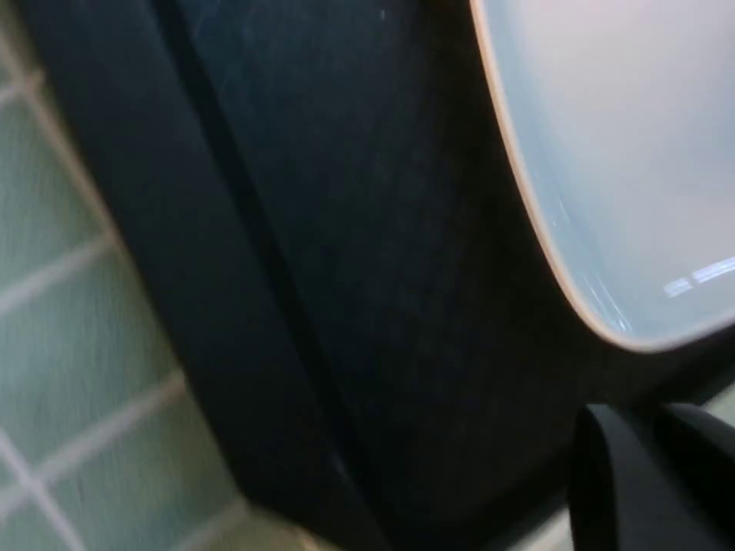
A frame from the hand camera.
- Report the depth value at pixel (318,337). I need it in cm.
- 18.3 cm
- Roughly how far is pixel (238,502) from pixel (318,337) in the actual scene (cm)?
- 5.2 cm
- depth of pixel (237,180)
I need it in cm.
- 16.6 cm
- Compute the depth of pixel (246,229) in camera coordinates. I need it in cm.
- 16.7 cm
- What's the camera's distance to pixel (223,499) (cm)?
- 18.8 cm
- Is pixel (176,478) at less than 24 cm from the camera? Write 1 for yes and 0 for no.
- 1
- Pixel (238,502) is how far from the camera (cm)?
- 19.0 cm
- Where along the depth axis is pixel (338,407), counting from the camera (cm)?
- 18.2 cm
